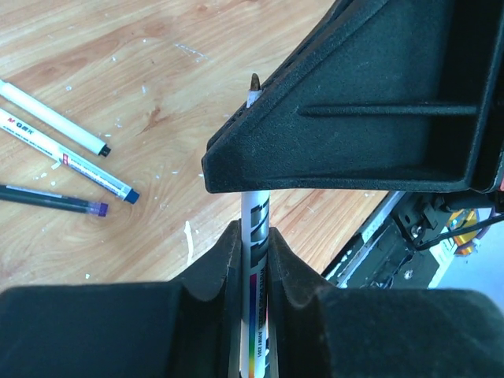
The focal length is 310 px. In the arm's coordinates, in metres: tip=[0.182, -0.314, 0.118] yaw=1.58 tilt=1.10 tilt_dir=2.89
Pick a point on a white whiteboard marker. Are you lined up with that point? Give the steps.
White whiteboard marker: at (12, 94)
Where the gripper would land, going straight down: (193, 233)
Offset right in the image ≈ -0.125 m
Offset up in the image ≈ 0.082 m
Image right, in the arm's axes = (cos(yaw), sin(yaw)) = (cos(1.58), sin(1.58)) = (-0.009, 1.000)
Image up, in the arm's axes = (-sin(yaw), cos(yaw)) = (-1.000, -0.009)
Move = offset right × image right + offset up × image up = -0.125 × (-0.009, 1.000) + 0.082 × (-1.000, -0.009) = (-0.081, -0.126) m
Target = tip + move = (0.182, -0.314) + (-0.081, -0.126) = (0.101, -0.440) m
Distance to move = √((-0.081)² + (-0.126)²) = 0.150 m
Lined up (within 0.02 m)? 0.150 ≥ 0.02, so no
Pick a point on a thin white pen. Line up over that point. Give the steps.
Thin white pen: at (254, 202)
Where the gripper would land, going straight down: (193, 233)
Offset right in the image ≈ -0.021 m (measured in the arm's xy plane; from this camera angle, the point appears right of the landing spot)
Offset up in the image ≈ 0.007 m
Image right, in the arm's axes = (cos(yaw), sin(yaw)) = (cos(1.58), sin(1.58)) = (-0.009, 1.000)
Image up, in the arm's axes = (-sin(yaw), cos(yaw)) = (-1.000, -0.009)
Move = offset right × image right + offset up × image up = -0.021 × (-0.009, 1.000) + 0.007 × (-1.000, -0.009) = (-0.007, -0.021) m
Target = tip + move = (0.182, -0.314) + (-0.007, -0.021) = (0.175, -0.335) m
Distance to move = √((-0.007)² + (-0.021)²) = 0.022 m
Already lined up (within 0.02 m)? 0.022 ≥ 0.02, so no
